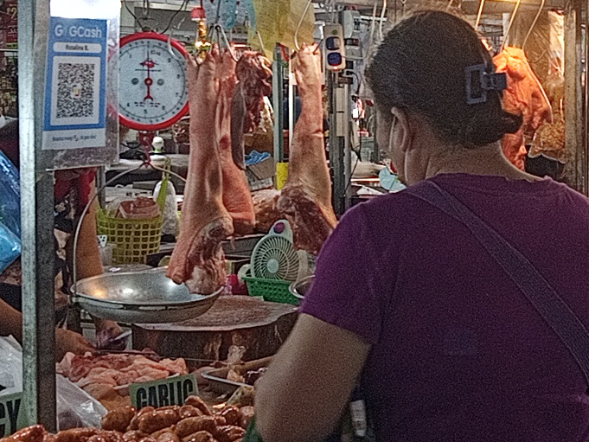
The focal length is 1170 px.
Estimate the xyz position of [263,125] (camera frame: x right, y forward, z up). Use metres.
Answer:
(-0.14, 5.51, 0.45)

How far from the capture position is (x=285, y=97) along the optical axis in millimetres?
9323

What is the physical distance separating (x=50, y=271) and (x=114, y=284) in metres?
1.21

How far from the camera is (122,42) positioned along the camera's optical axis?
17.0ft

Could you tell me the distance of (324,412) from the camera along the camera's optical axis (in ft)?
6.11

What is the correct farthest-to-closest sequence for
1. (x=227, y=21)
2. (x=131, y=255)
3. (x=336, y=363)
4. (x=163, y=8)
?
1. (x=163, y=8)
2. (x=131, y=255)
3. (x=227, y=21)
4. (x=336, y=363)

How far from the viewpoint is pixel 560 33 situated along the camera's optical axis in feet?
19.2

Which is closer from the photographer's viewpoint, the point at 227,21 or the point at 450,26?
the point at 450,26

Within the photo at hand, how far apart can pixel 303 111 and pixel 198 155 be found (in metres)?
0.59

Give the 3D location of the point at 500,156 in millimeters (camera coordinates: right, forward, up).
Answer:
(361, 2022, 114)

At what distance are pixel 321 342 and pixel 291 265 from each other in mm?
3281

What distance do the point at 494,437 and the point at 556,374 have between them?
15cm

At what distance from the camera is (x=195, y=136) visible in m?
5.06

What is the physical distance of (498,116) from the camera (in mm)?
2011

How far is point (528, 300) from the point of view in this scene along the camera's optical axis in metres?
1.91

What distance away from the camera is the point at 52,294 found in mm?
2952

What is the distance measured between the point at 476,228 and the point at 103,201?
5.40m

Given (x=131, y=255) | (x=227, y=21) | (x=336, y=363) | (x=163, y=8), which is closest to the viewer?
(x=336, y=363)

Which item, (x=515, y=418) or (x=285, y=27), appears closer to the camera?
(x=515, y=418)

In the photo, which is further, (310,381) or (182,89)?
(182,89)

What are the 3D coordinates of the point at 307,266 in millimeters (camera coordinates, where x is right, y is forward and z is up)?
(61, 5139, -199)

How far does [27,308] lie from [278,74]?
558 cm

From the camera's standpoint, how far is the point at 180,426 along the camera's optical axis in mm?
3150
